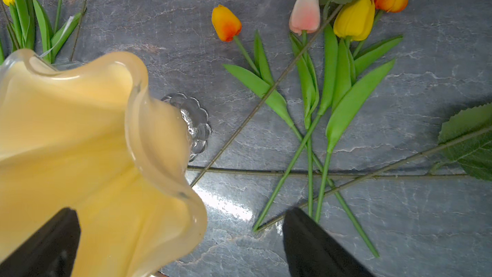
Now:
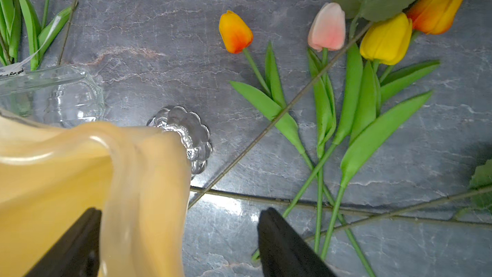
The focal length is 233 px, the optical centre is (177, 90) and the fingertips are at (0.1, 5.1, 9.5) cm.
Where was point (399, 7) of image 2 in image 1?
out of view
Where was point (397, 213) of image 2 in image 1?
[378, 172]
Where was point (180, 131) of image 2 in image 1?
[181, 111]
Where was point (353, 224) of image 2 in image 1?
[341, 187]
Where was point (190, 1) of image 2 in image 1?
[186, 0]
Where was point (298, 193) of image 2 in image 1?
[290, 163]
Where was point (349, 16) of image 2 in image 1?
[322, 2]
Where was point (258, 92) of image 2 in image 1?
[249, 73]
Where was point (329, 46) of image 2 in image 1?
[307, 28]
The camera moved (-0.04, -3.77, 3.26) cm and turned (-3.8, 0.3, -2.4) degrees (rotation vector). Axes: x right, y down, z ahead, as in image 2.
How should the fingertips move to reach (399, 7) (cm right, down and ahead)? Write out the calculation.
In image 1: out of view, so can't triangulate
Depth ≈ 20.8 cm
Right of the camera ≈ 19.8 cm
Down from the camera ≈ -6.9 cm
Offset = (right, down, depth) - fingertips = (19.8, -6.9, 20.8) - (0.1, 5.1, 9.5) = (19.7, -12.0, 11.3) cm
Between the fingers? no
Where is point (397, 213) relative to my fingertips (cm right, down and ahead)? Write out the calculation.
In image 1: (378, 172)
Lens distortion: small
Corrected for the turn = (378, 172) rotated by (3.8, -0.3, 2.4) degrees = (368, 163)
Disparity in y = 163 - 213 = -50 px
Pixels from centre = 163 - 90 = 73 px
Depth = (focal length * move down - pixels from centre * move ahead) / disparity = (233 * (-3.77) - 73 * 3.26) / (-50) = (-878.41 - 237.98) / (-50) = -1116.39 / (-50) = 22.3 cm
Right of the camera ≈ 21.0 cm
Down from the camera ≈ 11.0 cm
Offset = (right, down, depth) - fingertips = (21.0, 11.0, 22.3) - (0.1, 5.1, 9.5) = (20.9, 5.9, 12.8) cm
Between the fingers? no
